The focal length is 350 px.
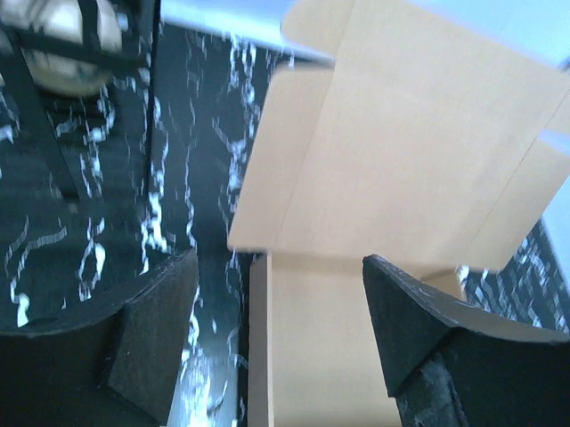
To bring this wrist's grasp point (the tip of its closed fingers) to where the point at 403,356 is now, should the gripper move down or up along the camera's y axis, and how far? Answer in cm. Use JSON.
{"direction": "down", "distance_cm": 2.2}

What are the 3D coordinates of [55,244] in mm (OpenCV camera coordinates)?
(-221, 26, 329)

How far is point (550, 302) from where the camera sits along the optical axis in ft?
1.93

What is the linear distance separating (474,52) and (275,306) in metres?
0.32

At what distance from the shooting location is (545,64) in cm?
32.6

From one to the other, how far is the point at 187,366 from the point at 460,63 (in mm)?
377

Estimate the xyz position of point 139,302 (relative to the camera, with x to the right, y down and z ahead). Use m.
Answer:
(-0.038, 0.022, 0.088)

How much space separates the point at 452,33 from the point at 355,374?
1.184ft

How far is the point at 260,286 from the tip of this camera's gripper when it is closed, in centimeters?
21.0

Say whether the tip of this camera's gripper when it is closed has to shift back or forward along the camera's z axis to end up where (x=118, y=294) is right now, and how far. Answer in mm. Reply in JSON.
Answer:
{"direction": "back", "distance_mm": 55}

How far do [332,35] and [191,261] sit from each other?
20.6cm

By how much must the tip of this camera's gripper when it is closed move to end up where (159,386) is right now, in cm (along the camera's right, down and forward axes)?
(-3.6, 3.2, -4.5)

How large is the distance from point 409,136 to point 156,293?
0.938 feet

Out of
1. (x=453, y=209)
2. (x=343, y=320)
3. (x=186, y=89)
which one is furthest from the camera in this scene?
(x=186, y=89)

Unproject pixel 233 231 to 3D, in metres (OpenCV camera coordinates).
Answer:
(-0.046, 0.013, 0.308)

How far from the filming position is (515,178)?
380 millimetres

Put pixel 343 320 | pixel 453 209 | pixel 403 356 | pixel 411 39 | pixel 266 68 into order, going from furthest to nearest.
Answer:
pixel 266 68
pixel 343 320
pixel 453 209
pixel 411 39
pixel 403 356

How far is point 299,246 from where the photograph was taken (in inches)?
13.76

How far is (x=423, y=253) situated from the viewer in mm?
405

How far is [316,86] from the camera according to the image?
26.9 centimetres

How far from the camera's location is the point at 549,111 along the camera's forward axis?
1.151ft

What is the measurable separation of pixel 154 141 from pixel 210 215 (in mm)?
110

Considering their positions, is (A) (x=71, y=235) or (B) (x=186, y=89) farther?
(B) (x=186, y=89)

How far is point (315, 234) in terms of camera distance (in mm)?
348

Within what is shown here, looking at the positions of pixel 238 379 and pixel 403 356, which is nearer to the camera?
pixel 403 356

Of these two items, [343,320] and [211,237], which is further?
[343,320]

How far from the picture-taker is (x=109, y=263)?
13.46 inches
